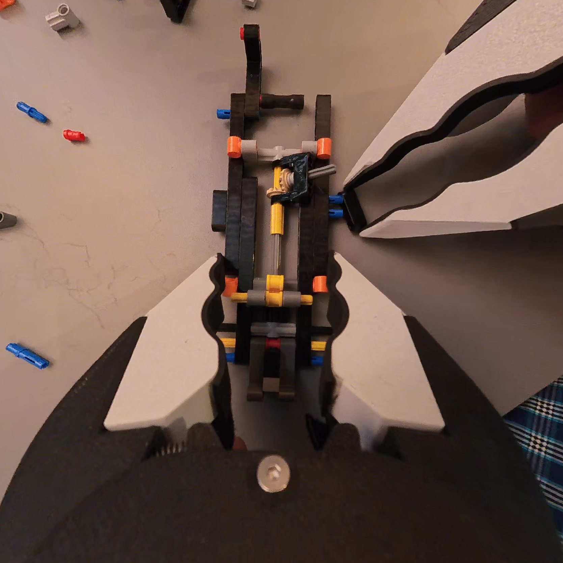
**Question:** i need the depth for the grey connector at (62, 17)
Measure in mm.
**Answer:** The depth is 162 mm.

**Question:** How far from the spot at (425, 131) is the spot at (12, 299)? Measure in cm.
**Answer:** 23.5 cm or so.

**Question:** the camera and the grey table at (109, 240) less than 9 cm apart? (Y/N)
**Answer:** N

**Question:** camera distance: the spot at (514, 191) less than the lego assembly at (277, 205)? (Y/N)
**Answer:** Y

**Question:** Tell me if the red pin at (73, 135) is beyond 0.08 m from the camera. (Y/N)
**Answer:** Y

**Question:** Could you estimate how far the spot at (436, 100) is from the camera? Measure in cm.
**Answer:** I'd estimate 11.1 cm.

